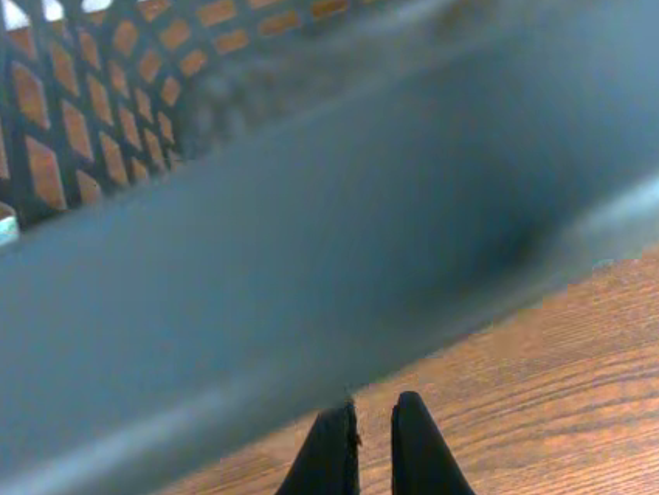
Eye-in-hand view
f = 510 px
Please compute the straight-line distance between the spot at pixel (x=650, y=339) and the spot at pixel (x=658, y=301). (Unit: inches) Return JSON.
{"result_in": 1.0}
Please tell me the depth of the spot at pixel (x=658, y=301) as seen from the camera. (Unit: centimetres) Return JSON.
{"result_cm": 28.2}
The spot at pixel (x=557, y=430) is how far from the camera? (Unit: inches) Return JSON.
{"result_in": 10.5}
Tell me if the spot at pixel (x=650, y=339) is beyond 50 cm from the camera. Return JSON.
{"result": false}
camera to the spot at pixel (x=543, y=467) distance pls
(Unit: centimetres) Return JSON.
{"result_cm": 26.1}
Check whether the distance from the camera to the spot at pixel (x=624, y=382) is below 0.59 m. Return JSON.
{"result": true}
